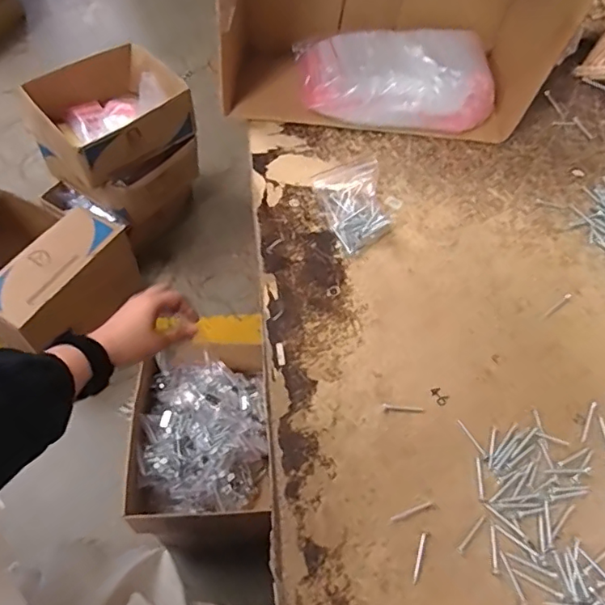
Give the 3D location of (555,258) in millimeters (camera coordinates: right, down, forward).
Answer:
(245, -43, 505)

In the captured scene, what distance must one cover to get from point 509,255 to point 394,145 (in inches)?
6.94

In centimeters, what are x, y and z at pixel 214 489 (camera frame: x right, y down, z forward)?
(-16.0, 34.2, 95.3)

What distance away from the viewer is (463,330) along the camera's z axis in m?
0.450

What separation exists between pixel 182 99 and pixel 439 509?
114.3 cm

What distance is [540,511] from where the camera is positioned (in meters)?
0.371

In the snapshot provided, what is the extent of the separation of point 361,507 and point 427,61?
43.3 cm

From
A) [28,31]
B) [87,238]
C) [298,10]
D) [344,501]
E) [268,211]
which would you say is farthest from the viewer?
[28,31]

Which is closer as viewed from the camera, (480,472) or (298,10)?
(480,472)

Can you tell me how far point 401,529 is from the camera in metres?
0.358

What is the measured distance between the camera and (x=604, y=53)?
659mm

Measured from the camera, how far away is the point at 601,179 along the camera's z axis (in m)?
0.574

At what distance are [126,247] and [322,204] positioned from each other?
83.7cm

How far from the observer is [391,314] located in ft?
1.484

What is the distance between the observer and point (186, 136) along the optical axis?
1.320 metres

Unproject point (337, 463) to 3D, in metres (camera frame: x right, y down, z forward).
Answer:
(0.026, 0.117, 0.379)

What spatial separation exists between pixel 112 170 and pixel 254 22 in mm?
733

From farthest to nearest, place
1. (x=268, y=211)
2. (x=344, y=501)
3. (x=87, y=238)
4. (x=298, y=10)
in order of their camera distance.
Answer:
(x=87, y=238) > (x=298, y=10) > (x=268, y=211) > (x=344, y=501)

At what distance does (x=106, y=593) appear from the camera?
0.437 meters

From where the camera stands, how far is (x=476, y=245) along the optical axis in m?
0.504

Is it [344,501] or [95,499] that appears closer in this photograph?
[344,501]

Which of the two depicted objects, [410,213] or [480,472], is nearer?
[480,472]

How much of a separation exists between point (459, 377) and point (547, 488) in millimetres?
101
